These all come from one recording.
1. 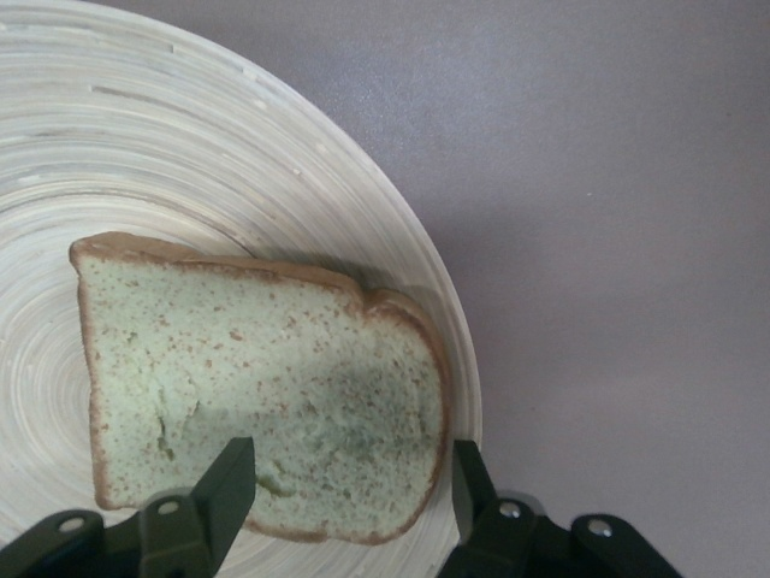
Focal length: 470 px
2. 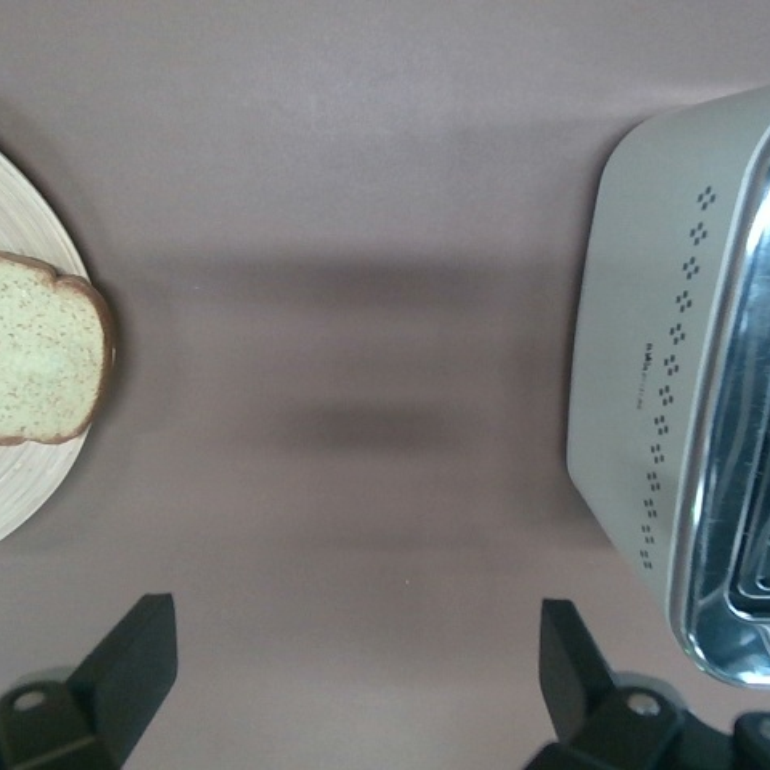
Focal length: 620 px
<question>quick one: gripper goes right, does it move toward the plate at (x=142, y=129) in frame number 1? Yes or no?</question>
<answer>No.</answer>
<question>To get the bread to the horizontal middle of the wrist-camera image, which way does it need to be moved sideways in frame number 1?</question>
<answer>right</answer>
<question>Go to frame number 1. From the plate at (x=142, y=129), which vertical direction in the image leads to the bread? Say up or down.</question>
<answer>down</answer>
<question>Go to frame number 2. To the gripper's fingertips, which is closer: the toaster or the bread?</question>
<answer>toaster</answer>
